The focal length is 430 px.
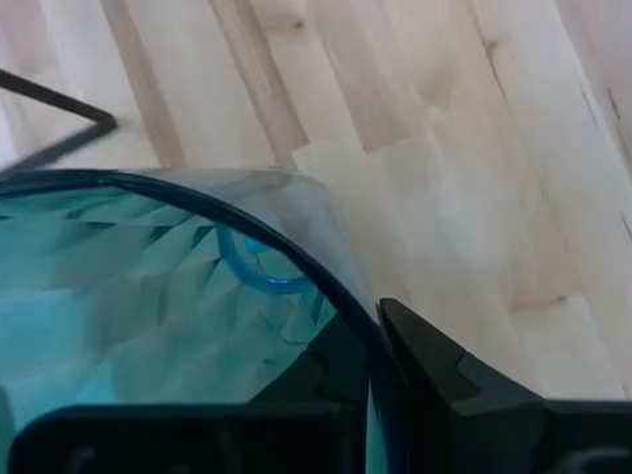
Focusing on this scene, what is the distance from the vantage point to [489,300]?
24.8cm

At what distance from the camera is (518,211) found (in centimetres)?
24.5

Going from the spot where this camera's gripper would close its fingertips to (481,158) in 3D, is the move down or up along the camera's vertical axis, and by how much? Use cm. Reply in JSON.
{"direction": "up", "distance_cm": 6.7}

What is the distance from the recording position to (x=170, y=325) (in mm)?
122

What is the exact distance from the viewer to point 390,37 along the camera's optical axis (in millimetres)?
261

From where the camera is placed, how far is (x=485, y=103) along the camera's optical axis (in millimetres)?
249

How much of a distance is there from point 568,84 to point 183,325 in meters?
0.245

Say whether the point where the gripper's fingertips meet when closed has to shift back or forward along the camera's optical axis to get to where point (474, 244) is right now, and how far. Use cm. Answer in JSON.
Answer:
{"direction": "forward", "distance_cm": 14.1}

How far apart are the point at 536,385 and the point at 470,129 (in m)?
0.156

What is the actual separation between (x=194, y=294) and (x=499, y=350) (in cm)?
19.3

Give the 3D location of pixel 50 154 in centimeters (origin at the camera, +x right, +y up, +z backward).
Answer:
(-18.8, 5.8, -30.9)

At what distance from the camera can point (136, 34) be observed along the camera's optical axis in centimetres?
29.5

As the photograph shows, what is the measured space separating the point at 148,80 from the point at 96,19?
0.060 meters

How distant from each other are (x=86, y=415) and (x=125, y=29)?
0.324m

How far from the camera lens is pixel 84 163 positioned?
0.995 ft

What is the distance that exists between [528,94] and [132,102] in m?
0.255

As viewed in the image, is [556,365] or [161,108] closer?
[556,365]

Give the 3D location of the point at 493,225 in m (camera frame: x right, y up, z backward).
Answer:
(0.105, 0.007, -0.248)

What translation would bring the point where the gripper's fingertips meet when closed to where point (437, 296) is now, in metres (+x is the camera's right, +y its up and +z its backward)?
(0.059, -0.016, -0.146)

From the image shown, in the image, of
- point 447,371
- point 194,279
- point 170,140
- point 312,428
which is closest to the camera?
point 312,428

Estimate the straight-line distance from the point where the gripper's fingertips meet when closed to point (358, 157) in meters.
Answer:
0.171

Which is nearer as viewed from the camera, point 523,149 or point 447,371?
point 447,371

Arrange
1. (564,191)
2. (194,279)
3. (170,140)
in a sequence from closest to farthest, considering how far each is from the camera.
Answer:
1. (194,279)
2. (564,191)
3. (170,140)

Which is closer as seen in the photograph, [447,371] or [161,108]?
[447,371]

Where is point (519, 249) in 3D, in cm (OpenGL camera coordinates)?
(12.0, -0.7, -24.5)

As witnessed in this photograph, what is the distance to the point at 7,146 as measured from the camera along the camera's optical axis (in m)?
0.316

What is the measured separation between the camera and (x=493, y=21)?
0.248 metres
